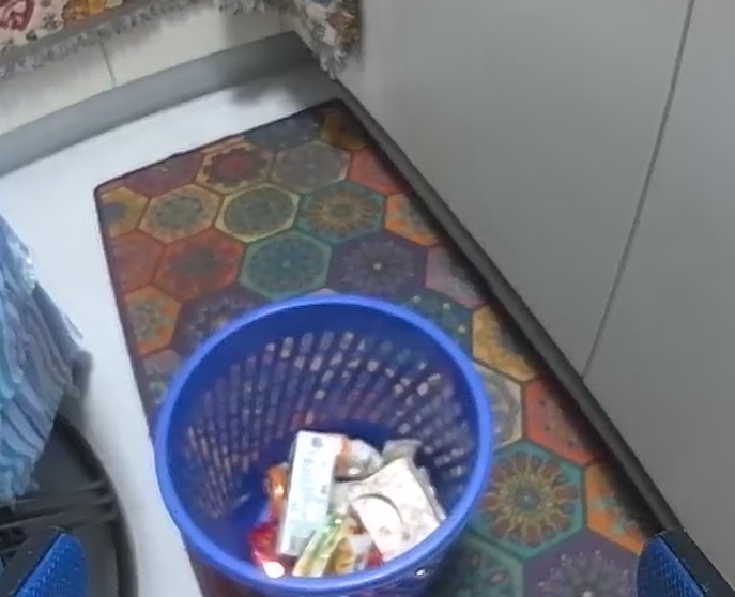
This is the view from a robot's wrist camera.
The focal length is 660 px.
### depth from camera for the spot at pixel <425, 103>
77.9 cm

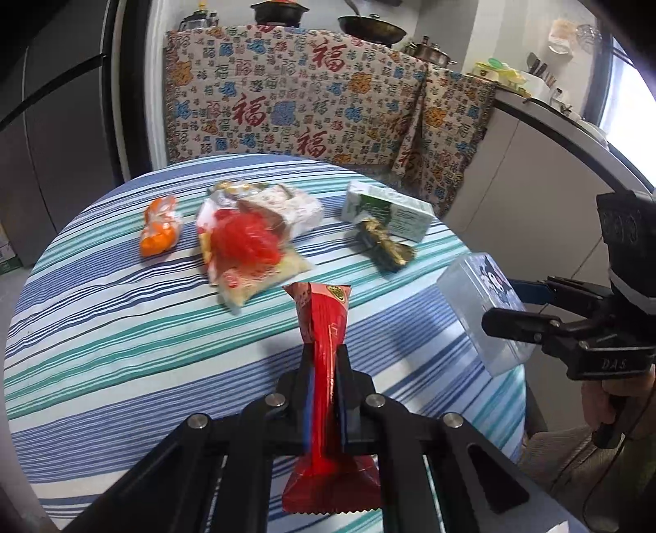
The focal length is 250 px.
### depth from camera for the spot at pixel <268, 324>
20.6 cm

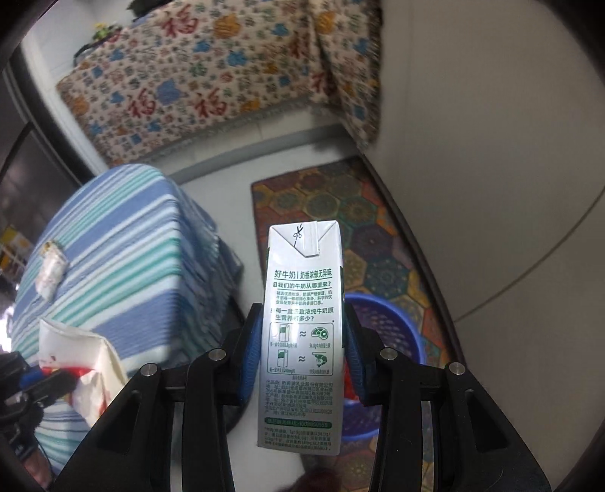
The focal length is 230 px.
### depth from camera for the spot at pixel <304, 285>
10.9 cm

